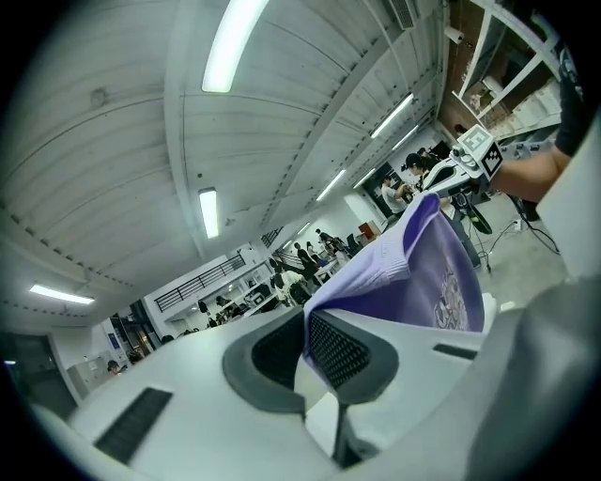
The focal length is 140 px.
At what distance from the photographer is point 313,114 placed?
64.42 inches

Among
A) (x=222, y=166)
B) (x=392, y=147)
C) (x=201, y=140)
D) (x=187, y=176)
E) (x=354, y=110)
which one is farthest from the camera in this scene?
(x=392, y=147)

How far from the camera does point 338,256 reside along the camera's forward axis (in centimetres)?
376.3

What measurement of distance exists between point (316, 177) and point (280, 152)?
68.26 inches

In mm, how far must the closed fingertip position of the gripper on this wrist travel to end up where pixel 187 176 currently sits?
1984

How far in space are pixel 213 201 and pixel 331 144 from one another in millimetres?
2423

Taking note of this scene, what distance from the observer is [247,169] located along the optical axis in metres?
1.908

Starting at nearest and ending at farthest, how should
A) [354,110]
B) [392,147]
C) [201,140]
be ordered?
1. [201,140]
2. [354,110]
3. [392,147]

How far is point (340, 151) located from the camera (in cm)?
303.3

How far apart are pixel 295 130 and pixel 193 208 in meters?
1.876

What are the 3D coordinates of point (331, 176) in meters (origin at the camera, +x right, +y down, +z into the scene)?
(0.865, -1.893, 4.074)

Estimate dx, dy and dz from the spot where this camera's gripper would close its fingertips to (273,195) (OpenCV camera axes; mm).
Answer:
(-686, -1022, 3017)

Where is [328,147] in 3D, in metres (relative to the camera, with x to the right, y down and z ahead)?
(0.502, -1.858, 2.577)

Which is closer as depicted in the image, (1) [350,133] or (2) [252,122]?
(2) [252,122]

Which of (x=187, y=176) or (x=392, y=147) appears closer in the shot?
(x=187, y=176)

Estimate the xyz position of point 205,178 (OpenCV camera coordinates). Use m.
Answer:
(-1.262, -0.775, 1.531)

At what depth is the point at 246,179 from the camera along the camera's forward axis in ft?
6.847

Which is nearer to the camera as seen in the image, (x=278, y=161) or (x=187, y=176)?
(x=187, y=176)

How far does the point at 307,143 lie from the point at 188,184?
185.0cm

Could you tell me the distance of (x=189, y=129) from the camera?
35.28 inches

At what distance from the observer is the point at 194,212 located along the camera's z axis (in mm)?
1866

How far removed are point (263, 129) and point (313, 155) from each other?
1346mm

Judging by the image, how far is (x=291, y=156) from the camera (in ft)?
7.408

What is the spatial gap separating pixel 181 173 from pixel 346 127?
276.0 centimetres

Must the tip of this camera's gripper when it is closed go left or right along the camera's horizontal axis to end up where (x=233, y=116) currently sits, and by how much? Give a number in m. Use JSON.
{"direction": "left", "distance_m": 0.717}

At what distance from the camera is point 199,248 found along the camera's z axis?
8.348ft
